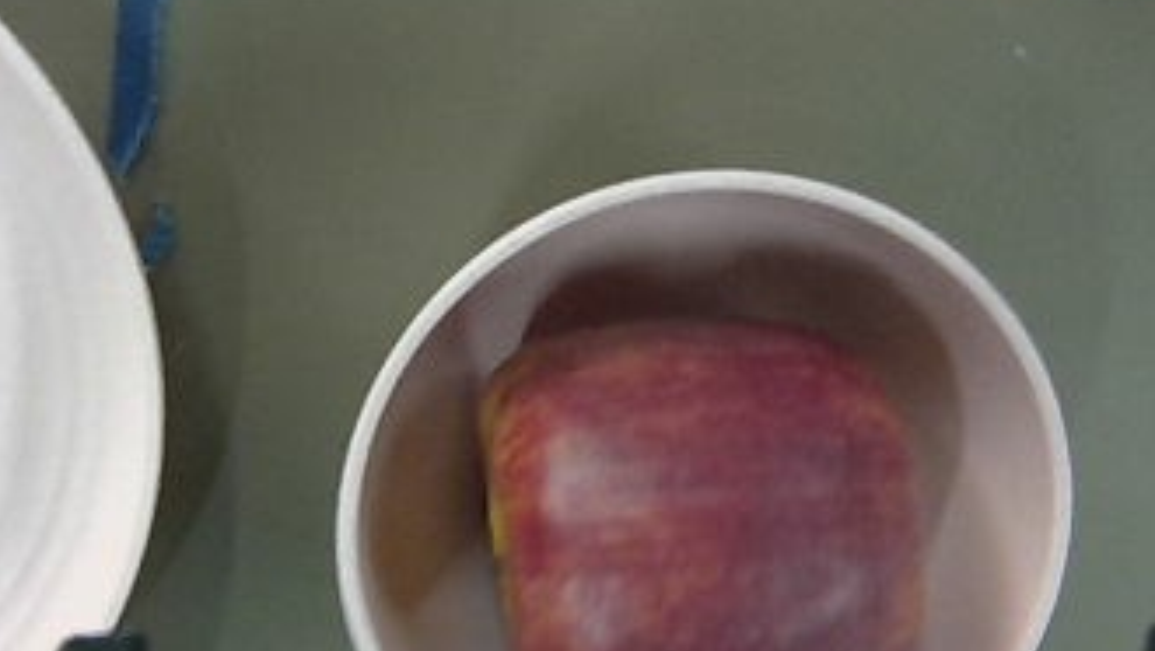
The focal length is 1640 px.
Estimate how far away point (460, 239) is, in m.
0.300
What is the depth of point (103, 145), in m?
0.289
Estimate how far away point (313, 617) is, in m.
0.314
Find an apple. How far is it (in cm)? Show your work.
Pixel: (698, 481)
Endpoints: (497, 560), (918, 513)
Apparent size = √((918 − 497)² + (560 − 513)²) = 424 px
Physical size ≈ 6.5 cm
Distance from the camera = focal length × physical size / apparent size = 1640 × 6.5 / 424 = 25.1 cm
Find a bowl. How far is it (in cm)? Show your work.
Pixel: (684, 243)
Endpoints: (337, 518), (1069, 518)
Apparent size = 1069 − 337 = 732 px
Physical size ≈ 11.7 cm
Distance from the camera = focal length × physical size / apparent size = 1640 × 11.7 / 732 = 26.2 cm
